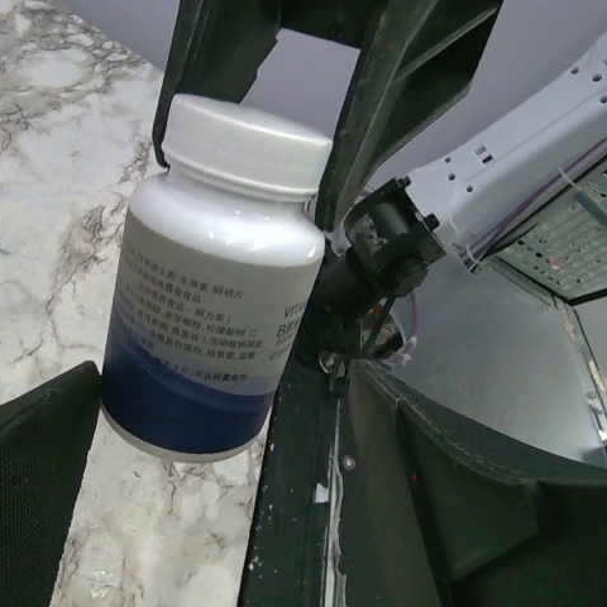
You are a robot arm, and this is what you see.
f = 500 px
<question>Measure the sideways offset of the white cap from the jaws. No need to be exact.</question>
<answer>1 cm to the right</answer>
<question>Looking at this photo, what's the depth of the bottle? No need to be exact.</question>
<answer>around 10 cm</answer>
